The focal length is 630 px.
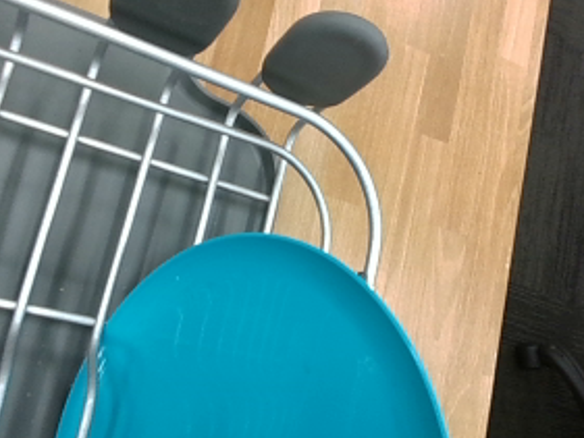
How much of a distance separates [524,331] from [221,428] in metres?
1.263

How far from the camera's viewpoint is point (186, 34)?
0.234 meters

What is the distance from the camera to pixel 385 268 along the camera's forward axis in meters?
0.380

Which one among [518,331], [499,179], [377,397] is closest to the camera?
[377,397]

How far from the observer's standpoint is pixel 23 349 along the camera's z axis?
265mm

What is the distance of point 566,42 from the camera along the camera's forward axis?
1511 mm

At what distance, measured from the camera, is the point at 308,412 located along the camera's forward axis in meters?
0.201

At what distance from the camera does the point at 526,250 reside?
1.386 metres

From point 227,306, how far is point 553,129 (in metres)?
1.401

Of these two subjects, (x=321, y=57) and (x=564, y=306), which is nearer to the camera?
(x=321, y=57)

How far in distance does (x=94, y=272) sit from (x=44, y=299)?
0.074 ft

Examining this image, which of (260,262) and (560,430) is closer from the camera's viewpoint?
(260,262)

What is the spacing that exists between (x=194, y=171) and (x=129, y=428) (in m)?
0.120

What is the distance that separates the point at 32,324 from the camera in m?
0.268

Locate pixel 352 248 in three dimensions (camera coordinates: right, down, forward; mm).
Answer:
(35, 17, 366)

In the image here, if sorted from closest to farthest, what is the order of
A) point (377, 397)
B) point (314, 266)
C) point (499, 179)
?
point (377, 397)
point (314, 266)
point (499, 179)

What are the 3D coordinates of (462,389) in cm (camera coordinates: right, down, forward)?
(10.6, 10.6, 39.5)

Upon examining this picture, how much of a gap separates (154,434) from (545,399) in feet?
4.296

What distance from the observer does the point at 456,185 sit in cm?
40.9

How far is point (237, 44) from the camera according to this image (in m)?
0.352

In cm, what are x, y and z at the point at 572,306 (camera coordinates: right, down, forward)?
(62.8, 19.5, 142.2)

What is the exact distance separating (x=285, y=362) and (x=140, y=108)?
14.8 centimetres

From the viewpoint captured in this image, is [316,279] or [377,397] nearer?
[377,397]
